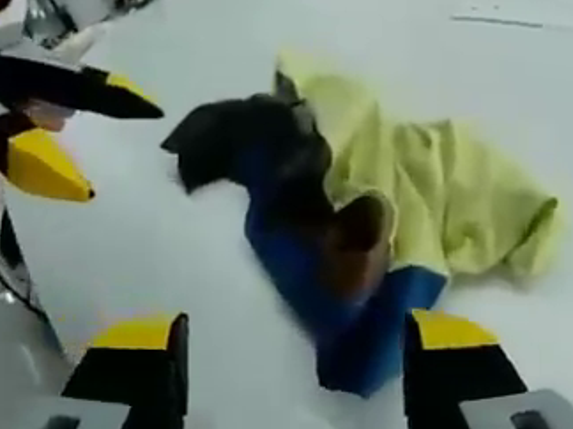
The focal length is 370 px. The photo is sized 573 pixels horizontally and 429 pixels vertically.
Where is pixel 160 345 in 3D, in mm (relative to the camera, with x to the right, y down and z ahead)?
(-33, 36, 92)

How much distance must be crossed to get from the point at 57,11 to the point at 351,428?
6.640 m

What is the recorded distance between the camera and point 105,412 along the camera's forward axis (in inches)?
2.55

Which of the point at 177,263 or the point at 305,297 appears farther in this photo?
the point at 177,263

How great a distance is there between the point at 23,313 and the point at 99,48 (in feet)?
3.568

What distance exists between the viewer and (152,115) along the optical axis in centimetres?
24.0

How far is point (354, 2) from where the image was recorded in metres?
0.545

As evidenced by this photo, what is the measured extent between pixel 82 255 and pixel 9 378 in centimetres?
16.0

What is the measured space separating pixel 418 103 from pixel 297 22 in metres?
0.340

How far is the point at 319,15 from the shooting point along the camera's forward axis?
0.556 m

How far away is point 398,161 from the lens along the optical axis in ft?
0.804

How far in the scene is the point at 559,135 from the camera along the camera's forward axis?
0.781ft

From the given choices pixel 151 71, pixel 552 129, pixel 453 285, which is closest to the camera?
pixel 453 285

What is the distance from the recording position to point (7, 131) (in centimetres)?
15.6

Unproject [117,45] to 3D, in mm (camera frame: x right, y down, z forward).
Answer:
(-528, -504, 987)

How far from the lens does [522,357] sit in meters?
0.164

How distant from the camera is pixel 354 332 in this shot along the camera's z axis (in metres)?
0.169

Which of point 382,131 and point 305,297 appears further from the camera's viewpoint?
point 382,131

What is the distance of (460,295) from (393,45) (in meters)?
0.332

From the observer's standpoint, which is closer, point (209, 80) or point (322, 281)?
point (322, 281)

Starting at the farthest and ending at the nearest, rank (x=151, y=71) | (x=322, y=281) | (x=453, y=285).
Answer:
(x=151, y=71), (x=453, y=285), (x=322, y=281)

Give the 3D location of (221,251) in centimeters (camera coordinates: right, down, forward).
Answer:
(-5.1, 3.0, 29.7)

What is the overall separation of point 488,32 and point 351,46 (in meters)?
0.180
